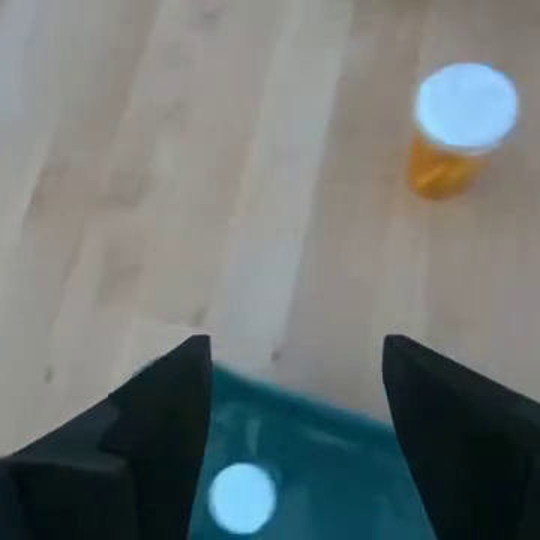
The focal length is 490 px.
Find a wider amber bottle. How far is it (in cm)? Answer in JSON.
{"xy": [467, 96], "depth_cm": 22.4}
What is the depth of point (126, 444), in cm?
6.1
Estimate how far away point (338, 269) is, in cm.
28.0
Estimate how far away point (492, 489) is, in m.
0.066
